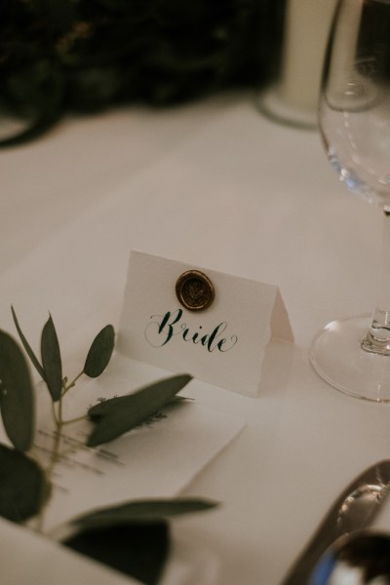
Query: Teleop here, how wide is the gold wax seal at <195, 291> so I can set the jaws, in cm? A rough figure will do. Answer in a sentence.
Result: To grasp the gold wax seal at <195, 291>, the gripper must open about 2 cm.
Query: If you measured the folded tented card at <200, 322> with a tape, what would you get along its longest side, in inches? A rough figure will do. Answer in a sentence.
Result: The longest measurement of the folded tented card at <200, 322> is around 4 in.
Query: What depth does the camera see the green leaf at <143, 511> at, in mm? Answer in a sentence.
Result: In this image, the depth of the green leaf at <143, 511> is roughly 529 mm.
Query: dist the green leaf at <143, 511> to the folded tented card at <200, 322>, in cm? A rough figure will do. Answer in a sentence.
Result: The green leaf at <143, 511> and the folded tented card at <200, 322> are 16 cm apart.
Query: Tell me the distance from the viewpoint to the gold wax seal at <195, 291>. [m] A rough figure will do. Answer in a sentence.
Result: The distance between the lens and the gold wax seal at <195, 291> is 0.66 m.
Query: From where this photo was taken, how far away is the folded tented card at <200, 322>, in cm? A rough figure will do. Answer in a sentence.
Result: In camera coordinates, the folded tented card at <200, 322> has a depth of 67 cm.
